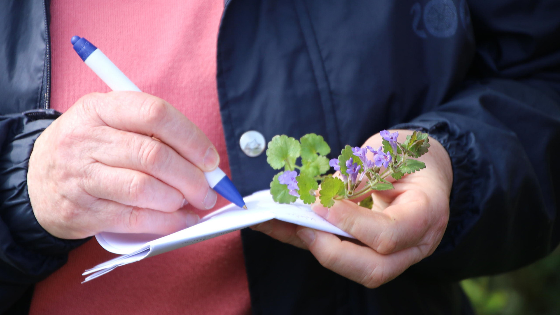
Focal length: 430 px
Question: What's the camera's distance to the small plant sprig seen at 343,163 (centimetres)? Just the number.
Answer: 23.6

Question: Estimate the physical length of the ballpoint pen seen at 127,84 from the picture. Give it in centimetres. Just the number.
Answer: 14.2

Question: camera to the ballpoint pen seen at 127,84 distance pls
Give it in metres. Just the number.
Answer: 0.259

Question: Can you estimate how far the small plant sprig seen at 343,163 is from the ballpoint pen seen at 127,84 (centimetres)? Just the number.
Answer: 13.6

